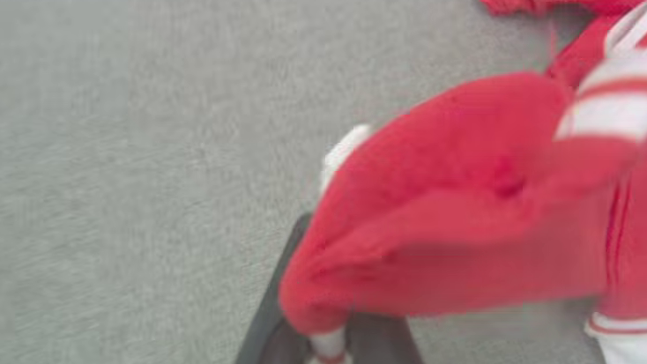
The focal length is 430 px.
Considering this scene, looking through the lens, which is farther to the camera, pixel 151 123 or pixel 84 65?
pixel 84 65

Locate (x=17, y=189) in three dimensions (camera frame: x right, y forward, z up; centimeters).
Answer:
(-14.9, 21.6, -0.4)

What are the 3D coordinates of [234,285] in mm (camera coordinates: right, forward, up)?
(-38, 184, -44)

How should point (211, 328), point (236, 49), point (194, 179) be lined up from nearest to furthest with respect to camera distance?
point (211, 328) → point (194, 179) → point (236, 49)

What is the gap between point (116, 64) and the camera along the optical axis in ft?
0.80

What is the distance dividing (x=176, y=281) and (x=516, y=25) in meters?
0.21

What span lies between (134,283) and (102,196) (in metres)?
0.05

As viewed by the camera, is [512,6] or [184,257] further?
[512,6]

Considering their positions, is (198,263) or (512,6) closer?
(198,263)

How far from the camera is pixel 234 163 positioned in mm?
207

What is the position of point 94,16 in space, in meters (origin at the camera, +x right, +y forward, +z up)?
(-0.137, 0.266, 0.099)

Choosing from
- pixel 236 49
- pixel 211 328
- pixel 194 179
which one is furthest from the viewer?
pixel 236 49

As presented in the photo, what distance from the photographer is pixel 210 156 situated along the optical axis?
0.21 metres

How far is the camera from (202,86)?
9.01 inches

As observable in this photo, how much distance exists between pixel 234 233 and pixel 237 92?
2.98 inches

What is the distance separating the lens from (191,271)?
189 millimetres

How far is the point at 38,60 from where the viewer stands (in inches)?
10.00

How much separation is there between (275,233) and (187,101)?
0.286 feet

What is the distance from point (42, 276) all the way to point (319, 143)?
13.7cm

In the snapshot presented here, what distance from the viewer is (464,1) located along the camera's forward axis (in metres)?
0.23

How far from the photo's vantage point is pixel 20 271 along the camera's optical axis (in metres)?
0.20

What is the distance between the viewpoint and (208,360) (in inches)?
6.85

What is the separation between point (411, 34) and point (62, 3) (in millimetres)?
218
